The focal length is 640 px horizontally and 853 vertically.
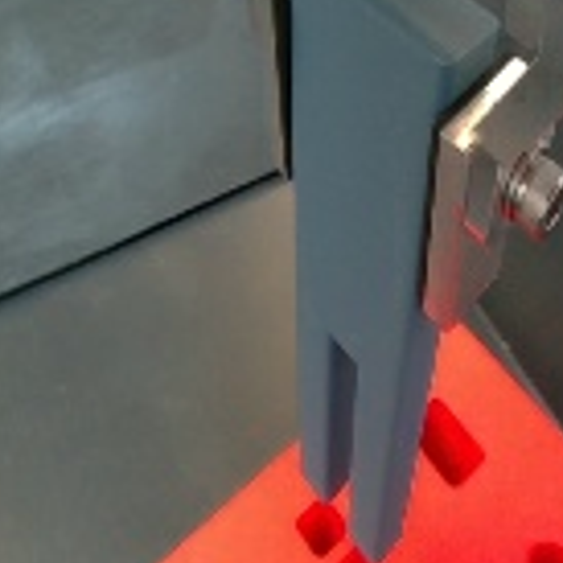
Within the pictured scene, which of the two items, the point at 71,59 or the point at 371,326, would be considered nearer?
the point at 371,326

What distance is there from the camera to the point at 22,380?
39.9 cm

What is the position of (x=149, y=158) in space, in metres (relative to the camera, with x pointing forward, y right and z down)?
(0.456, -0.089, -0.063)

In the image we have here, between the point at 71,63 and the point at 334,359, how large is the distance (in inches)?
12.83

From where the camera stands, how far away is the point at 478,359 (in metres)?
0.334

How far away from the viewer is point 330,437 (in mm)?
203

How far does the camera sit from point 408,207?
0.127 meters

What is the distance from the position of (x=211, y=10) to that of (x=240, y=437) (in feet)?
0.769

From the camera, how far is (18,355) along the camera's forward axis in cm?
40.9

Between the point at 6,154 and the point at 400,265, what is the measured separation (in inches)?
14.11

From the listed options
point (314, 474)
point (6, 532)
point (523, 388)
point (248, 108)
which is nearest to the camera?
point (314, 474)

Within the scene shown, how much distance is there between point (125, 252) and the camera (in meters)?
0.450

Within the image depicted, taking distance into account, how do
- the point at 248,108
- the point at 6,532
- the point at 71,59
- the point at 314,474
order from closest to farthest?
the point at 314,474 → the point at 6,532 → the point at 71,59 → the point at 248,108

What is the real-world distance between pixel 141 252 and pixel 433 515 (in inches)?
9.79

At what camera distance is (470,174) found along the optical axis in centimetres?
10.9

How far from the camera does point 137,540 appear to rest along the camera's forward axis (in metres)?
0.345

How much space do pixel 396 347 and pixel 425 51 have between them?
58 mm

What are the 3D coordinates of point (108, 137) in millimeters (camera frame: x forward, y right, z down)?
(448, -114, -72)

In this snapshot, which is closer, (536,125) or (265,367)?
(536,125)

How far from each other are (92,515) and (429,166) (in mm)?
289

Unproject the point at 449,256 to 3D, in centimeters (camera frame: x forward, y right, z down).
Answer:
(12.2, 3.3, -0.4)

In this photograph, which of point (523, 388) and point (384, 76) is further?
point (523, 388)

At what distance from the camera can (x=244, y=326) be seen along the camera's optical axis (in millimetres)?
415
